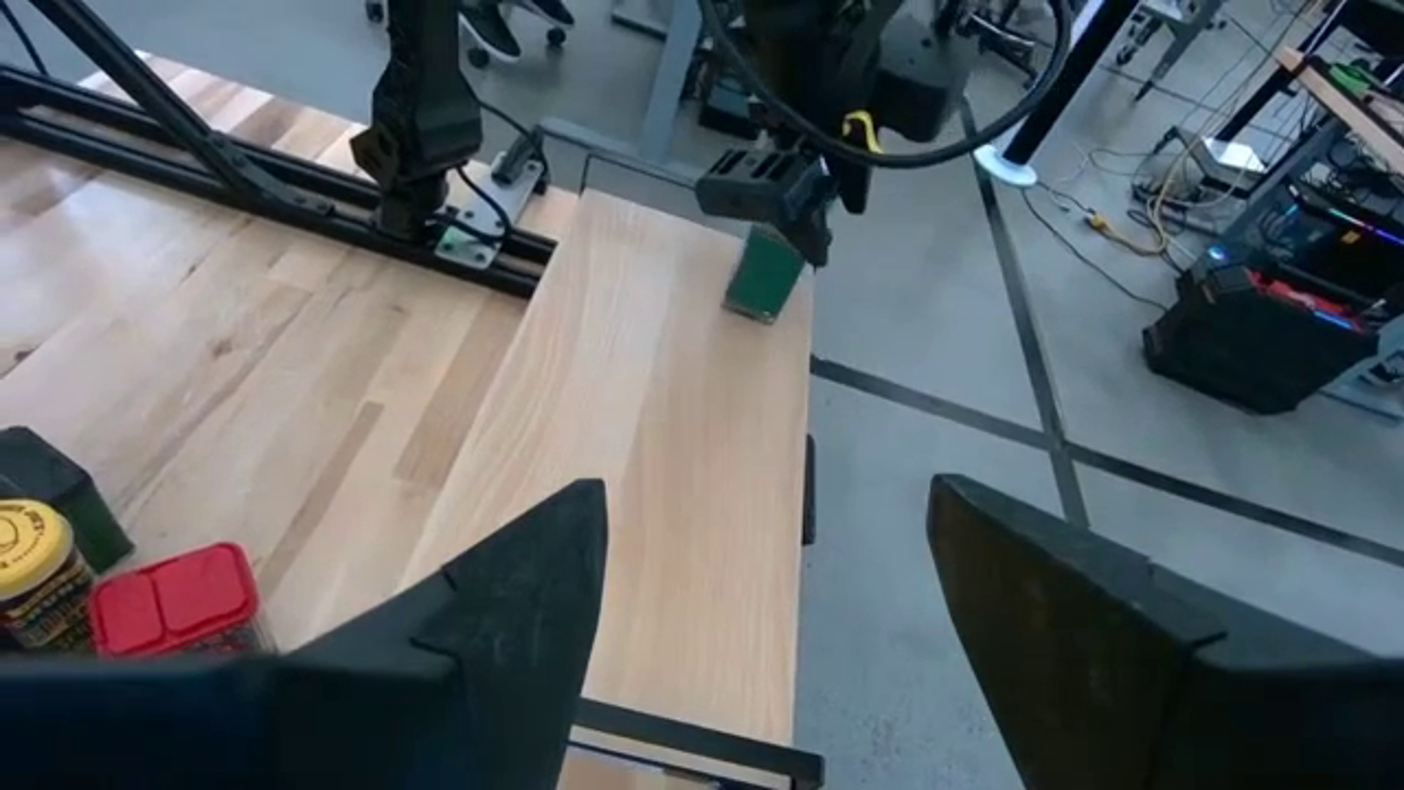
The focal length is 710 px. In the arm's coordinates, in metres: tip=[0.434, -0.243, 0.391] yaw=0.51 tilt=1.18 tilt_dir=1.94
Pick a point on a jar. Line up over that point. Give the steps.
Jar: at (36, 576)
Spot straight below the gripper: below the image
Error right in the image ≈ -0.236 m
Error up in the image ≈ 0.108 m
Image right, in the arm's axes = (cos(yaw), sin(yaw)) = (cos(0.51), sin(0.51)) = (0.873, 0.488)
Image up, in the arm's axes = (-sin(yaw), cos(yaw)) = (-0.488, 0.873)
Move = error right * image right + error up * image up = -0.236 * (0.873, 0.488) + 0.108 * (-0.488, 0.873) = (-0.259, -0.021) m
Goal = tip + move = (0.434, -0.243) + (-0.259, -0.021) = (0.175, -0.264) m
Length of the move = sqrt((-0.259)^2 + (-0.021)^2) = 0.260 m
Already lined up (within 0.02 m)? 0.260 >= 0.02, so no
